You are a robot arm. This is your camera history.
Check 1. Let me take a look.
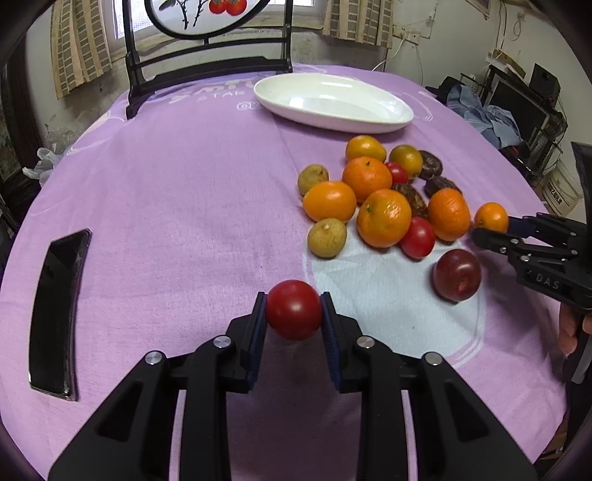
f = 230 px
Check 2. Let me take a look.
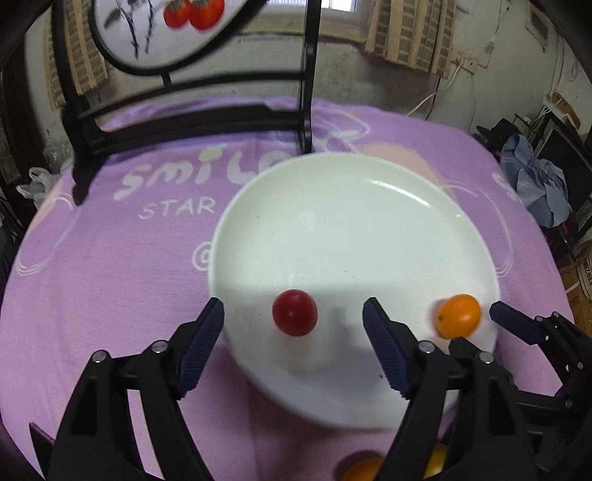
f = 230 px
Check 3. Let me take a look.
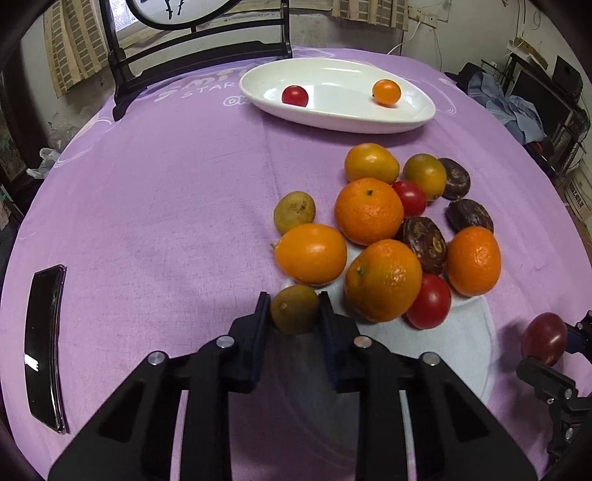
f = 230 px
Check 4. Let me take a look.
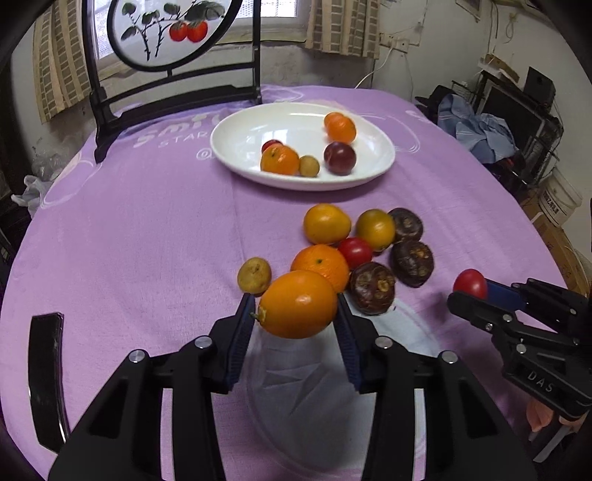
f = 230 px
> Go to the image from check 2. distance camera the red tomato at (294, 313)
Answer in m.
0.135
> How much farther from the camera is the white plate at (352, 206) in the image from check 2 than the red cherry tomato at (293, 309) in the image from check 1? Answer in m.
0.125
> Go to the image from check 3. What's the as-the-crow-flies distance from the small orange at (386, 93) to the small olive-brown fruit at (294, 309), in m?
0.283
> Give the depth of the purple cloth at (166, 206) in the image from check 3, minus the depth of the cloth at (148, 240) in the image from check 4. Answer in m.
-0.036
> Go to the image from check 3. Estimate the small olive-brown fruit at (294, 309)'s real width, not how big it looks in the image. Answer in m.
0.024
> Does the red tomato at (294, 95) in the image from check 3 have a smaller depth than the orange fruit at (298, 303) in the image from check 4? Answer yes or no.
No
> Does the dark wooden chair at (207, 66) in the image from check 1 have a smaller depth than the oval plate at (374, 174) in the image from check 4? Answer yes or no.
No
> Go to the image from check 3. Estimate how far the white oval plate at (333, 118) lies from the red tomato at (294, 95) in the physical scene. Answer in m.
0.069
